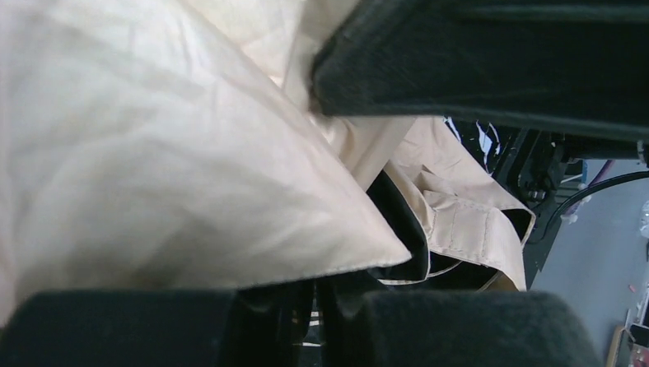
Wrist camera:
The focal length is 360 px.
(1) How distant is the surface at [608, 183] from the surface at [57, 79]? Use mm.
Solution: Approximately 406 mm
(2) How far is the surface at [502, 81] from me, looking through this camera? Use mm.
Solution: Approximately 77 mm
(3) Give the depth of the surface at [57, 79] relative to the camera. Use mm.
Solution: Approximately 75 mm
